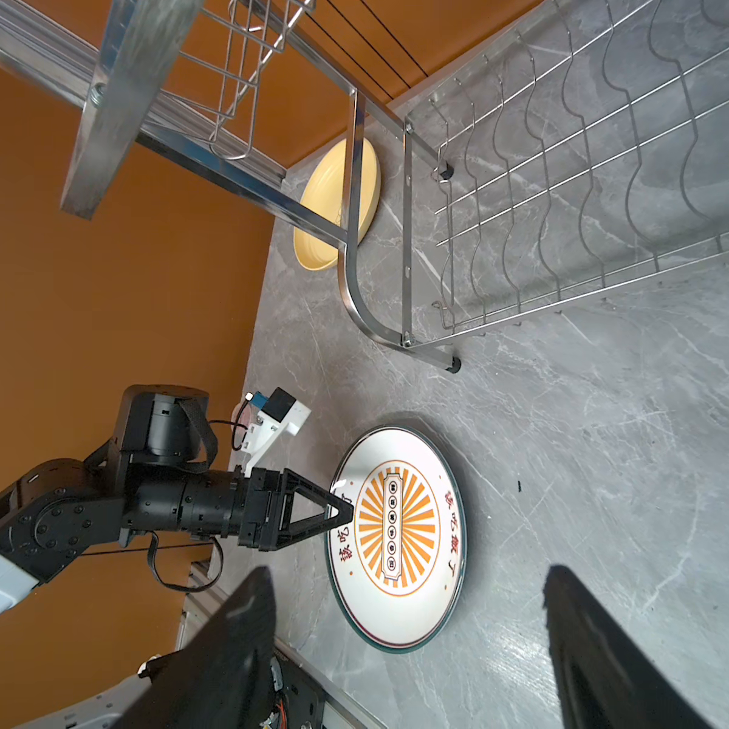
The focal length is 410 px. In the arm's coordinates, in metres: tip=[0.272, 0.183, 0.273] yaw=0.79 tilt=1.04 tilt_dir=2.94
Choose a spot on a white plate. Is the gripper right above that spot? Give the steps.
White plate: pixel (396, 555)
Spot straight below the gripper: (670, 532)
Gap right in the picture ≈ -0.255 m
Gap up in the picture ≈ -0.028 m
Picture right, in the arm's axes = (cos(yaw), sin(yaw)) = (cos(0.79), sin(0.79)) = (0.704, 0.710)
Picture up, in the arm's axes = (-sin(yaw), cos(yaw)) = (-0.710, 0.704)
Move = gap right × picture right + gap up × picture up = -0.255 × (0.704, 0.710) + (-0.028) × (-0.710, 0.704) = (-0.160, -0.201) m
Target = tip + move = (0.272, 0.183) + (-0.160, -0.201) = (0.112, -0.018) m
Length of the move = √((-0.160)² + (-0.201)²) = 0.257 m
Lined up (within 0.02 m)? 0.257 ≥ 0.02, so no
